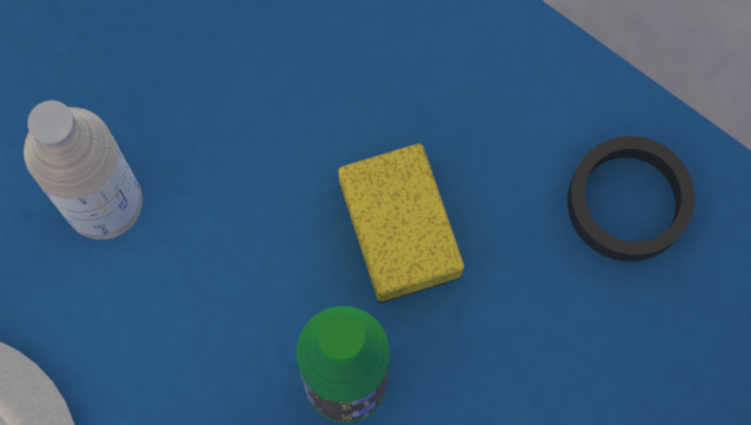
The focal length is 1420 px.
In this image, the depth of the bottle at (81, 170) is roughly 98 cm.
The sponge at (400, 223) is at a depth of 109 cm.
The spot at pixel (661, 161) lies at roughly 112 cm from the camera.
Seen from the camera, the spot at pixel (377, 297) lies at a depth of 110 cm.
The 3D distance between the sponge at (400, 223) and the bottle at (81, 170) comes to 25 cm.
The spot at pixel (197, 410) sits 109 cm from the camera.
